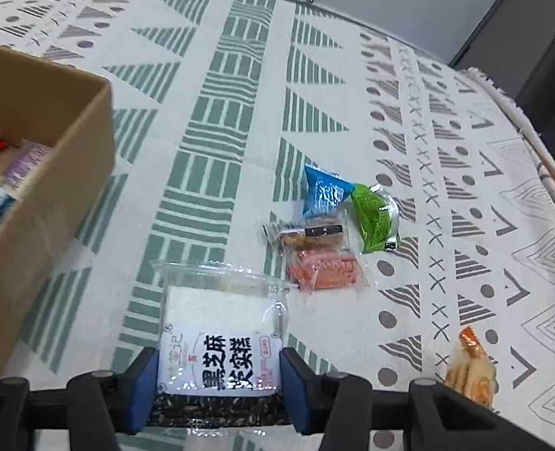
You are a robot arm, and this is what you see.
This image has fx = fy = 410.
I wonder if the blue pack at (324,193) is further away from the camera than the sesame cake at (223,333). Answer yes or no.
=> yes
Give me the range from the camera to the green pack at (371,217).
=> 32.7 cm
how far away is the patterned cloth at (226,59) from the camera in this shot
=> 40.8 cm
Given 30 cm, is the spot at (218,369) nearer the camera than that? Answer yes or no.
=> yes
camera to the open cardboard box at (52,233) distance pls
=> 19.5 cm
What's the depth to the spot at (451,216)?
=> 38.7 cm
